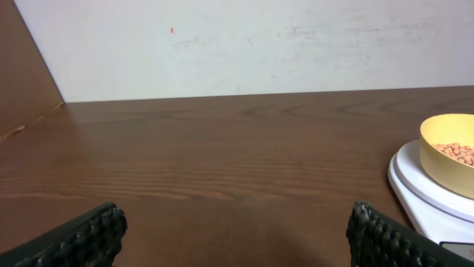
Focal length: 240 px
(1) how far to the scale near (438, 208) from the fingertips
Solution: approx. 268 mm
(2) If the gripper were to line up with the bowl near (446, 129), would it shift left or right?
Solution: right
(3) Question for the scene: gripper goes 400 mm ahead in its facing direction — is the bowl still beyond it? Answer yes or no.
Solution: no
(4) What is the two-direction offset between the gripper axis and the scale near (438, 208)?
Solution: 212 mm to the right and 110 mm down
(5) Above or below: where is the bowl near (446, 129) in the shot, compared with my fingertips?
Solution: above
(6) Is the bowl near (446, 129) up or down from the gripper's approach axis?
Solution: down
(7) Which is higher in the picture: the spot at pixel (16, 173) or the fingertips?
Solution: the spot at pixel (16, 173)
